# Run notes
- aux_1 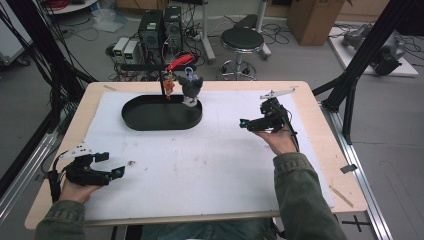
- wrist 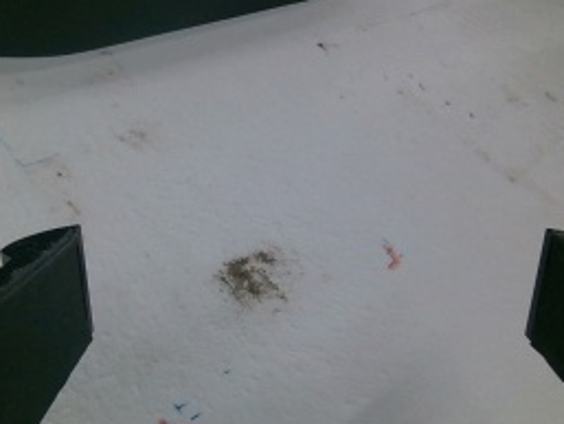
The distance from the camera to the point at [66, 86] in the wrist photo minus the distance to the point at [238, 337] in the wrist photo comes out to 5 centimeters.
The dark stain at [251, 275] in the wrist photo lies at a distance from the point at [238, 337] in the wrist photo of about 2 centimeters.
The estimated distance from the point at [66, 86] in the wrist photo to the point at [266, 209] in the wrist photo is 10 centimeters.
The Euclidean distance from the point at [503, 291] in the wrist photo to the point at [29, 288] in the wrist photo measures 17 centimeters.
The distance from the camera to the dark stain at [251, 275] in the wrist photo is 16 centimeters.
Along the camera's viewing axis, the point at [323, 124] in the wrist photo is 22 centimeters out.
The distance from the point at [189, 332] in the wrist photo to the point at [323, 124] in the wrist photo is 12 centimeters.
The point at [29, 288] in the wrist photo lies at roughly 7 centimeters from the camera.
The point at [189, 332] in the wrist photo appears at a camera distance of 14 centimeters.
